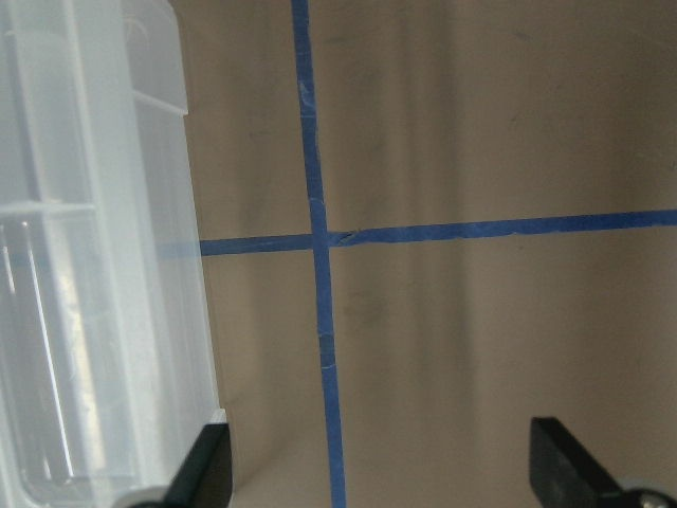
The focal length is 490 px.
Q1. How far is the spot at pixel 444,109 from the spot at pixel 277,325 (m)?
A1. I'd say 0.172 m.

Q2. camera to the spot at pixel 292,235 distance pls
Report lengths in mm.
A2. It's 313 mm away.

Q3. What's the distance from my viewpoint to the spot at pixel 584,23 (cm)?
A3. The depth is 28.8 cm.

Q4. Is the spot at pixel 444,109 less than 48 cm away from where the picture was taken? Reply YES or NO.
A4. YES.

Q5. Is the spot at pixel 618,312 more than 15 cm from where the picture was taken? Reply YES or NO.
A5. YES.

